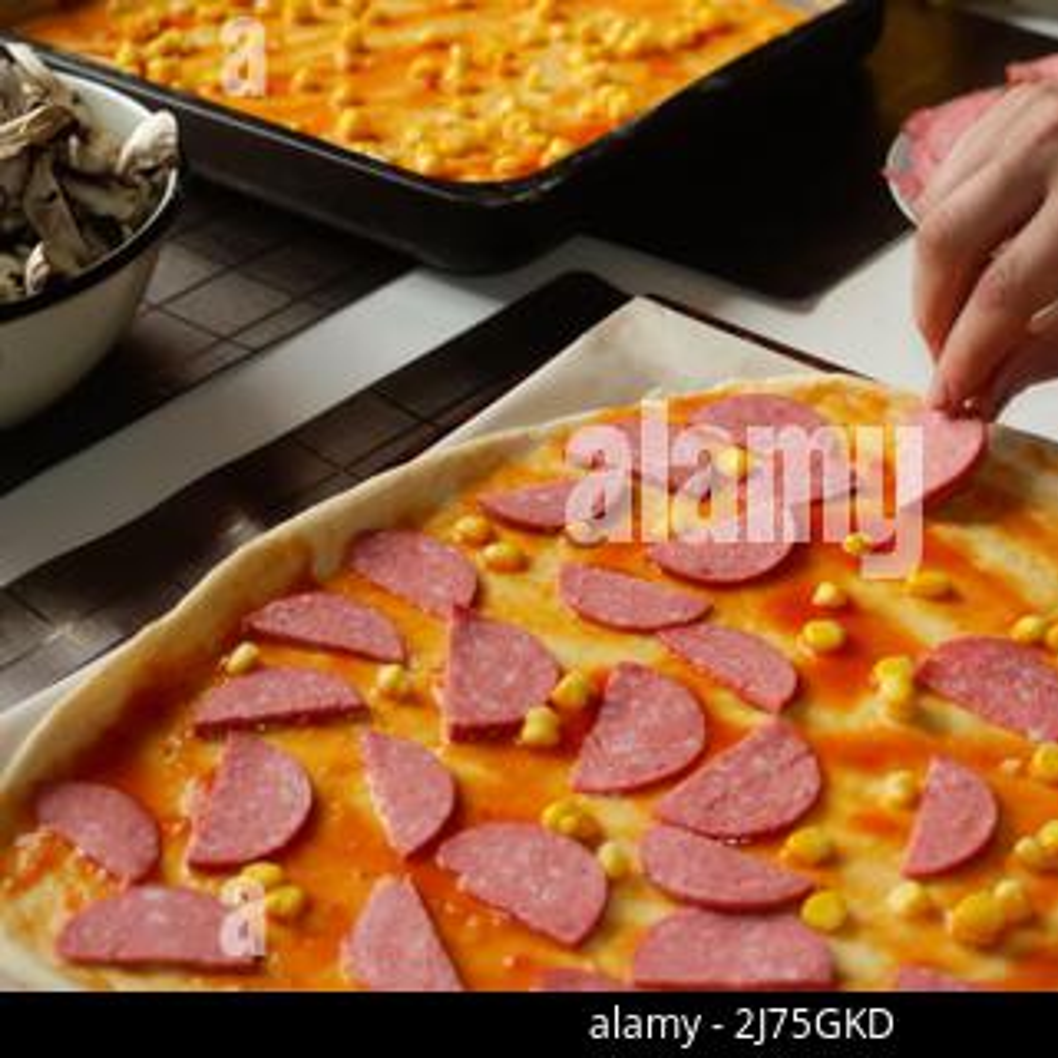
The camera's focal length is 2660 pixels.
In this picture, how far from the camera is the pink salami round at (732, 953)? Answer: 929 millimeters
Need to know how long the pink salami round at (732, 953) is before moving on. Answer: 68 millimeters
